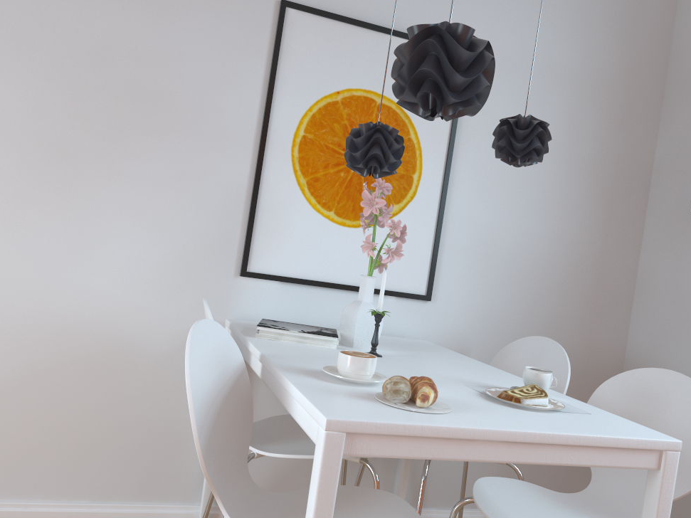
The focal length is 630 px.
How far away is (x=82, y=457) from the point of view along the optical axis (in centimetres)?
223

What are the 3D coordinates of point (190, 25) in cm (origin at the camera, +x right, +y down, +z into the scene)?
(-56, -85, 227)

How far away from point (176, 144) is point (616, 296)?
6.79 feet

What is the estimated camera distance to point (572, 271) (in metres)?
2.86

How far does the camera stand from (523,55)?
2721 mm

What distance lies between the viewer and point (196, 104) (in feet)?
7.51

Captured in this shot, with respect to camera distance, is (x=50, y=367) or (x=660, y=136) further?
(x=660, y=136)

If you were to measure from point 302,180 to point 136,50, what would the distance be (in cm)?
75

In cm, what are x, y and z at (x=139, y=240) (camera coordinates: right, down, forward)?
(-74, -7, 225)

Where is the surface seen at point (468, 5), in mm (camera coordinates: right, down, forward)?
(511, -1054, 2623)

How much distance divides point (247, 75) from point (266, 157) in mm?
311

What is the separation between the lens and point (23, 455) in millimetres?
2164

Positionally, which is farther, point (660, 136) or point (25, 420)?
point (660, 136)

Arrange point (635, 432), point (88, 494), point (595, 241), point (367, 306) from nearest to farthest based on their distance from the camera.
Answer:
point (635, 432) < point (367, 306) < point (88, 494) < point (595, 241)

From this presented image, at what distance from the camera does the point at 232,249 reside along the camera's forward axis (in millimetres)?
2360

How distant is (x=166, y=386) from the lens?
7.57 feet

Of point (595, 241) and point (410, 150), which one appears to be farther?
point (595, 241)

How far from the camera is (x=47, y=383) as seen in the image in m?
2.18

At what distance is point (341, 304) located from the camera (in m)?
2.51

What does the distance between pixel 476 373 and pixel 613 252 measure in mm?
1353

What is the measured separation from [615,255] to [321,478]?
2.24 meters

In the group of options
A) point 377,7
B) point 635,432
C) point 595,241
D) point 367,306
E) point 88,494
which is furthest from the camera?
point 595,241

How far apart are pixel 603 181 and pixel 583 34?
2.17 ft
